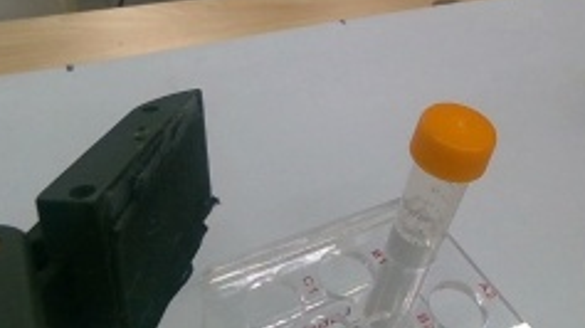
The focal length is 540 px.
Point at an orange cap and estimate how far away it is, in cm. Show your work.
Location: (455, 134)
Edge pixels: (418, 125), (486, 159)
Size in the image = sqrt((486 - 418)**2 + (159 - 125)**2) = 76 px
True size ~ 1.9 cm
Distance = focal length * true size / size in the image = 540 * 1.9 / 76 = 13.5 cm
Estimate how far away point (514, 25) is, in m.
0.478
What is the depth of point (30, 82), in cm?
31.0
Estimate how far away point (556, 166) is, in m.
0.329
